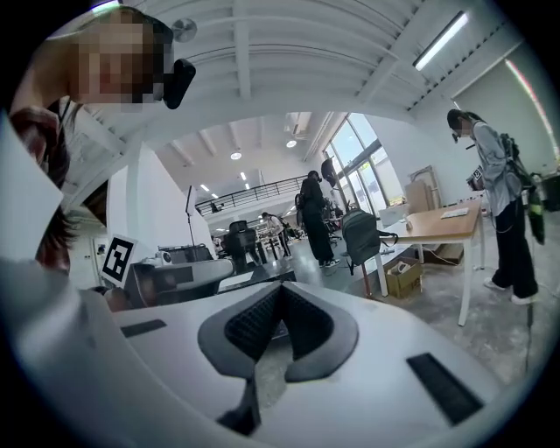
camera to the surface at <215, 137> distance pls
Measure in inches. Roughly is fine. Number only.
194
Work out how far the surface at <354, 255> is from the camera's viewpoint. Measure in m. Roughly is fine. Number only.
1.01
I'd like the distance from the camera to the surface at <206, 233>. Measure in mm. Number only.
4471
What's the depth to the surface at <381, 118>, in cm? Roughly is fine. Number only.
283
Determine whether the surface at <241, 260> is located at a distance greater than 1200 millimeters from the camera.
yes
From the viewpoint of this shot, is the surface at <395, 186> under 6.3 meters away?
yes
